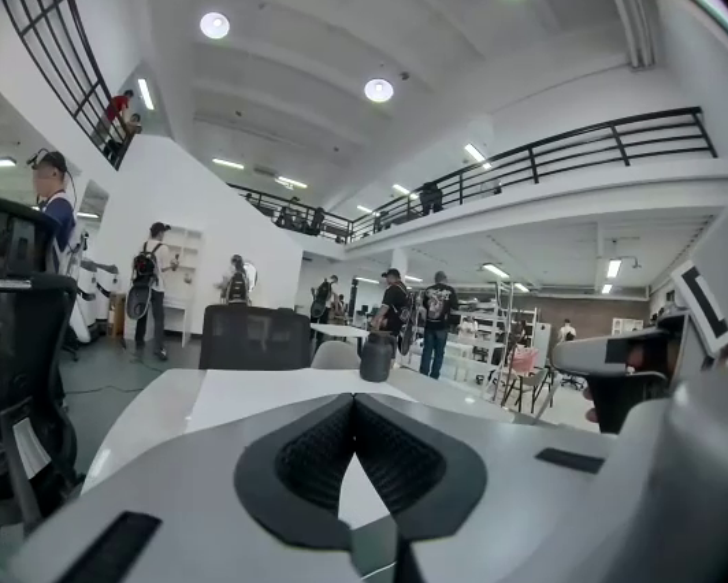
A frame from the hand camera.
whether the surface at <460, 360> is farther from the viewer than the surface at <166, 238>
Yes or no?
yes
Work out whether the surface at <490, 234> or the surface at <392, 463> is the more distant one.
The surface at <490, 234> is the farther one.
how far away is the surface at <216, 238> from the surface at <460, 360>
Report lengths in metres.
I get 4.77 meters.
